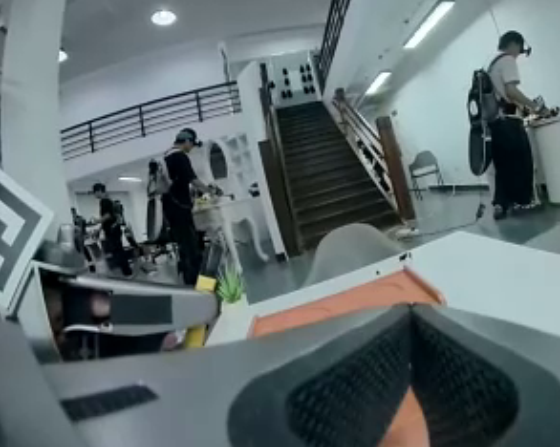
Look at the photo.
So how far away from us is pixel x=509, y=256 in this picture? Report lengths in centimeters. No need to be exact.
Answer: 45
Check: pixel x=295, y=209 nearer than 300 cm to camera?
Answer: no
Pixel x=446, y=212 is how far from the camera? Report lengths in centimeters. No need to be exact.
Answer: 296
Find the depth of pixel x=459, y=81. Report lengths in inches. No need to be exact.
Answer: 119
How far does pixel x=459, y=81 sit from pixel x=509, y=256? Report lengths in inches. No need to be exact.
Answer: 148
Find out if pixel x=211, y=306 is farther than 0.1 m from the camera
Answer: yes
